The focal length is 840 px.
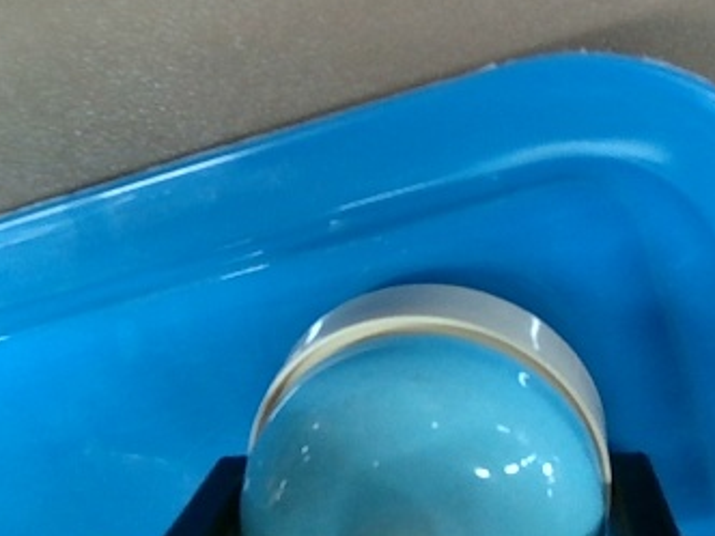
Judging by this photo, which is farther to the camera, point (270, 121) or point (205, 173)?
point (270, 121)

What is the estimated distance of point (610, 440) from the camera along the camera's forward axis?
0.510ft

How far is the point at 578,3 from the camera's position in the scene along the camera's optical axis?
136 mm

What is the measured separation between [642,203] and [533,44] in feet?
0.110

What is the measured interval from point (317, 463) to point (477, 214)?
0.168 ft

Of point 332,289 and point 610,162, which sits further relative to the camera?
point 332,289

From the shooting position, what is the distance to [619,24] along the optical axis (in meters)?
0.135

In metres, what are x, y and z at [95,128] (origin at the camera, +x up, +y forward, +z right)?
(0.027, 0.165, -0.049)

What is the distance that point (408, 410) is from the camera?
0.405 feet

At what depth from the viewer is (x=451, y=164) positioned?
0.118 metres

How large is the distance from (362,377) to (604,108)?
0.053 m

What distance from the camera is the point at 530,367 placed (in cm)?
13.2

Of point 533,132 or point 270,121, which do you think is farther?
point 270,121

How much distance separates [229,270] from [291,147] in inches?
1.83

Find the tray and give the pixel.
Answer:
[698, 224]

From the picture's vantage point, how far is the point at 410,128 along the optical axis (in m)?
0.117

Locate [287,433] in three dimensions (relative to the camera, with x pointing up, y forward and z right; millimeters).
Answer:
(-24, 130, -10)

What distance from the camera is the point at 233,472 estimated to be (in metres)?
0.156
